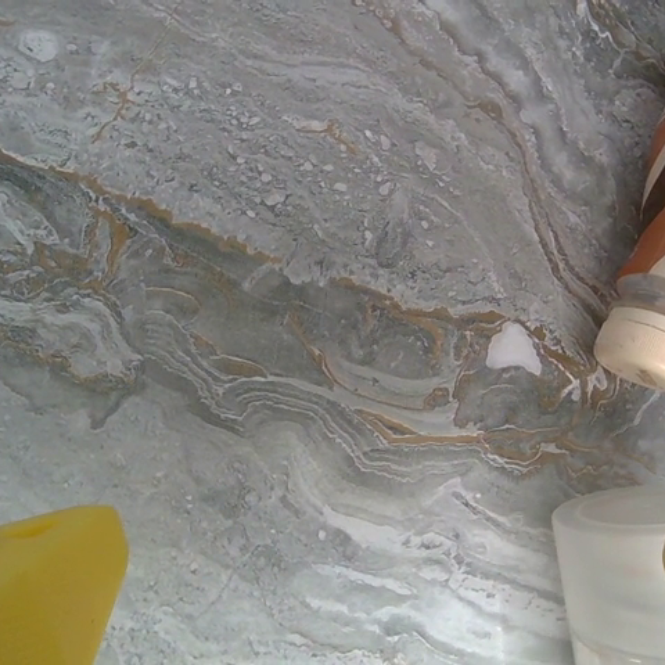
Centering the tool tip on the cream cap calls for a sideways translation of 8.2 centimetres right.
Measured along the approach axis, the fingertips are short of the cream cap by 8.7 centimetres.
